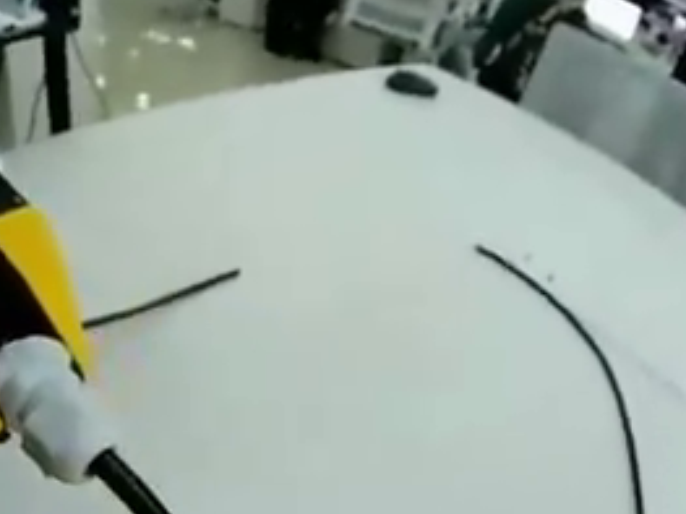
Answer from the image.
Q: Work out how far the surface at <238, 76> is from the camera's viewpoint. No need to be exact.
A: Its depth is about 305 cm.
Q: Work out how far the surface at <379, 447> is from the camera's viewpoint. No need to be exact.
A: Its depth is about 34 cm.
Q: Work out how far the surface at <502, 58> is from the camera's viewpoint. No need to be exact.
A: Its depth is about 255 cm.
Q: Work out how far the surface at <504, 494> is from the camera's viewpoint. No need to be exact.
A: Its depth is about 33 cm.
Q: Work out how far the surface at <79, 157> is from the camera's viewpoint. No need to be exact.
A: Its depth is about 54 cm.
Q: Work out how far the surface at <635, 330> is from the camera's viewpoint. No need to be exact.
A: Its depth is about 53 cm.
